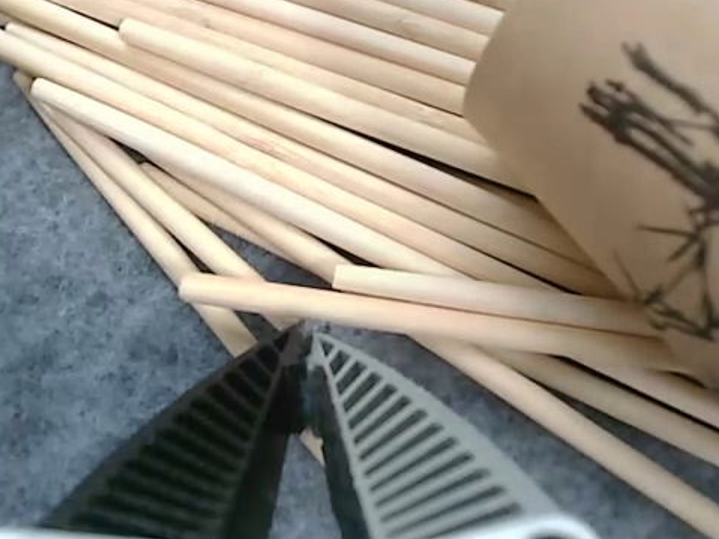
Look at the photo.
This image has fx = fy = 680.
How far does the chopstick near <454, 310> lie from the point of view of this shot? Roughly is fine.
=> approx. 124 millimetres
Find the distance between the spot at pixel <236, 532> and the chopstick near <454, 310>. Roughly is fine.
=> approx. 56 millimetres
How far does the spot at pixel <691, 203> lie from the point of view of this shot? Roughly is fine.
=> approx. 81 millimetres
i need the depth for the spot at pixel <236, 532>
Roughly is fine.
=> approx. 86 millimetres
Need depth of the spot at pixel <418, 120> from the camera. Roughly is fine.
=> approx. 128 millimetres
Estimate, in the real 3D scene, the distance from the spot at pixel <206, 467> to the spot at pixel <691, 203>. Roughly is fine.
=> approx. 69 millimetres
From where this photo was taken, how far away is the spot at pixel <206, 467>? Roughly is fine.
=> approx. 90 millimetres
If you measured straight from the spot at pixel <418, 120> to the spot at pixel <83, 246> with a ruler, what would you get? Roughly is fine.
=> approx. 72 millimetres
